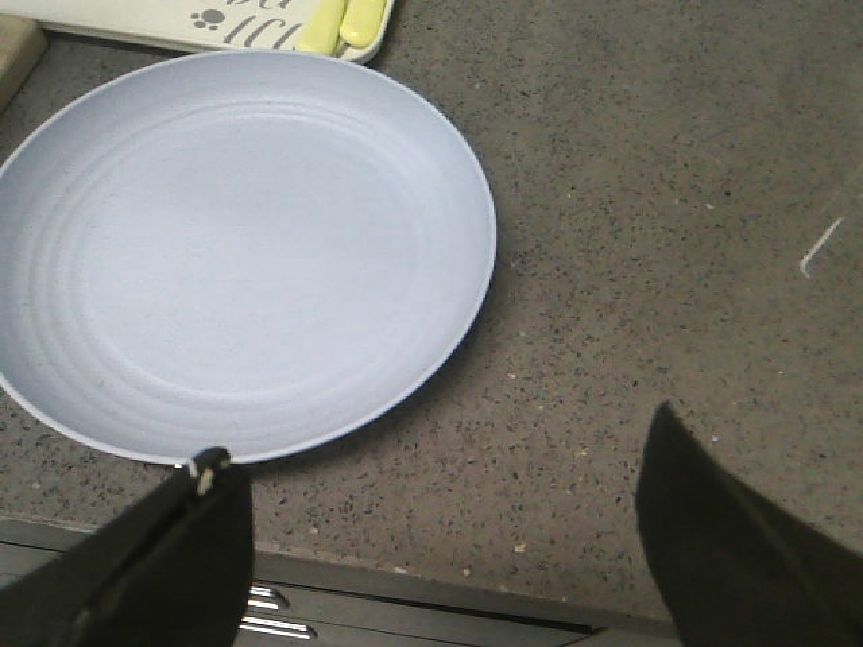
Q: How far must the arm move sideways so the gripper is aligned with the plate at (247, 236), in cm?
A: For the plate at (247, 236): 9.3 centimetres left.
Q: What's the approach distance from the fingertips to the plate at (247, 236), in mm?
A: It's 218 millimetres.
